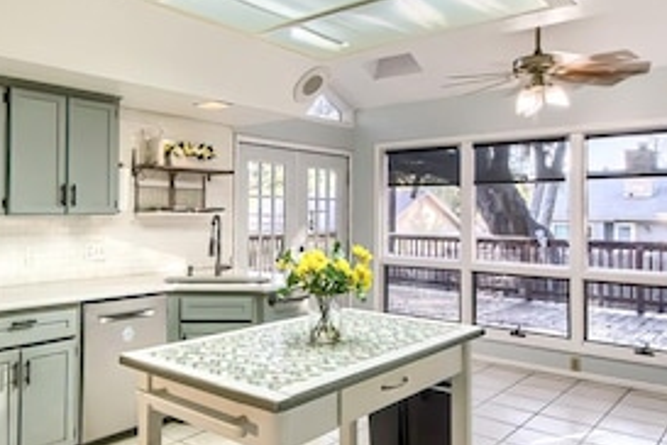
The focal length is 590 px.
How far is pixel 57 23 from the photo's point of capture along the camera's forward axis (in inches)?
116

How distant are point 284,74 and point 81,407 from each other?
8.88 ft

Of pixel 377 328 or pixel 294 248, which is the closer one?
pixel 377 328

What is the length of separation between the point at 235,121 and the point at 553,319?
3.34 meters

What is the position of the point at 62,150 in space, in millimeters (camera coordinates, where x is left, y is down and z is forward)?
(1766, -467, 3587)

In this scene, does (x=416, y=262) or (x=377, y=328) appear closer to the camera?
(x=377, y=328)

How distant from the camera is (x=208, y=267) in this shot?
16.4 feet

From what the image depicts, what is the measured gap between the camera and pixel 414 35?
3259 mm

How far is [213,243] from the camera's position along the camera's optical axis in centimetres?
506

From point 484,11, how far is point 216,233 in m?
2.95

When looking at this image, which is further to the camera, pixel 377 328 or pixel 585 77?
pixel 585 77

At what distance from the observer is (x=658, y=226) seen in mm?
5288

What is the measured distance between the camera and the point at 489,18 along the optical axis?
3126 millimetres

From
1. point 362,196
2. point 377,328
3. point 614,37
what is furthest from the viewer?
point 362,196

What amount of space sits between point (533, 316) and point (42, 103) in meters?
4.58

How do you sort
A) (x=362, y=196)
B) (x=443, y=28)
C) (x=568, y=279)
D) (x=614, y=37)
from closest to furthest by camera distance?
(x=443, y=28), (x=614, y=37), (x=568, y=279), (x=362, y=196)

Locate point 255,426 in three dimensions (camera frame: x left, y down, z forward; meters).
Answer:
(0.24, 0.59, 1.73)

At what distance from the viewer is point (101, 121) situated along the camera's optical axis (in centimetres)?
382

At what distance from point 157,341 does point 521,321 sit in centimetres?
349

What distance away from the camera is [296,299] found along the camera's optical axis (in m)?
4.43

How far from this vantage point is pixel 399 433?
9.83 ft

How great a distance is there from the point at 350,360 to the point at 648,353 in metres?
3.96

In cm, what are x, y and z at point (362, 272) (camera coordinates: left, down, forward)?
(-9, 20, 253)
